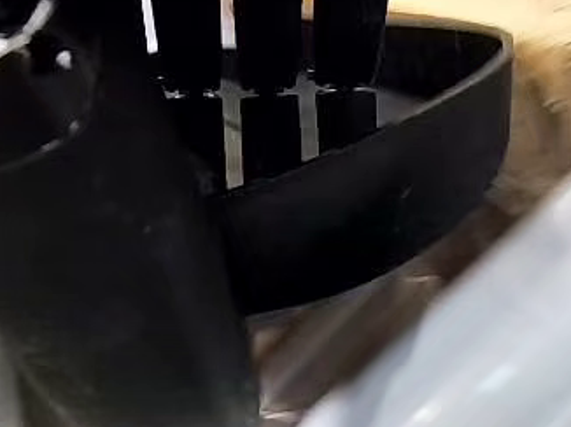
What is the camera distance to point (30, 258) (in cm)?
5.9

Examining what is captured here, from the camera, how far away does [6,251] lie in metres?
0.058

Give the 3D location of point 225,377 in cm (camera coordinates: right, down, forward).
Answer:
(-0.9, 2.4, 7.8)

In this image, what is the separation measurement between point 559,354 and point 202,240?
6.6 cm

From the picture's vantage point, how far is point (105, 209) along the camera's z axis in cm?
6.0

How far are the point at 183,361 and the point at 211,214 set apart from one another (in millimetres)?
21

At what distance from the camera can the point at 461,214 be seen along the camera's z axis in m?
0.103

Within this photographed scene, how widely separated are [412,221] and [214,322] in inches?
1.55

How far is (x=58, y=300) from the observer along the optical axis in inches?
2.50

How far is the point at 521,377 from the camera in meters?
0.098

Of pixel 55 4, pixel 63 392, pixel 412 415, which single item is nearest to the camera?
pixel 55 4

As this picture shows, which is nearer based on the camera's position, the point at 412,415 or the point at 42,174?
the point at 42,174

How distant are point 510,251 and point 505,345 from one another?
0.058 feet

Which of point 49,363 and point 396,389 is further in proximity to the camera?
point 396,389

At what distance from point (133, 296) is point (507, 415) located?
0.223 ft

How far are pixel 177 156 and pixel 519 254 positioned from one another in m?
0.069

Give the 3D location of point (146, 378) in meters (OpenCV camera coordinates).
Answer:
(-0.019, 0.023, 0.073)

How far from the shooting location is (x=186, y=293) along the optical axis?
2.81 inches

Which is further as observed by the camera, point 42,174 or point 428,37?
point 428,37

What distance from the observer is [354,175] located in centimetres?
8.7

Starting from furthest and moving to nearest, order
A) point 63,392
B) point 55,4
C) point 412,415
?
point 412,415, point 63,392, point 55,4

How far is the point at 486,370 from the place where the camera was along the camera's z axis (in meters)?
0.098

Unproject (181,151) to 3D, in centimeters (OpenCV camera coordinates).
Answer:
(-1.4, -0.9, 7.1)
